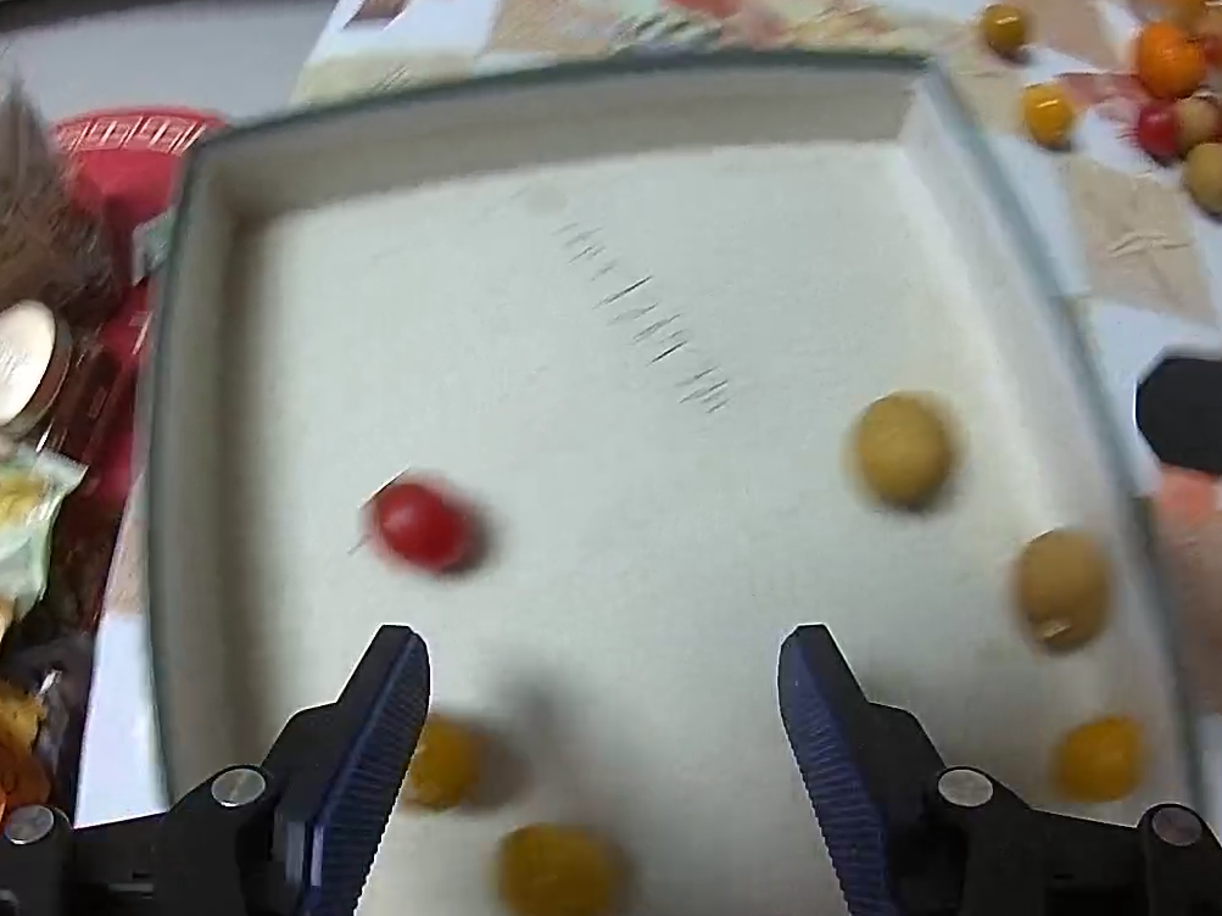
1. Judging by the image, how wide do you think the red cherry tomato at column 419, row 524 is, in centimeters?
Approximately 1.6 centimeters.
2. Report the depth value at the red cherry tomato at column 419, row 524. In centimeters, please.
Roughly 14.7 centimeters.
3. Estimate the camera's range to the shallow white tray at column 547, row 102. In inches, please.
7.2 inches from the camera.
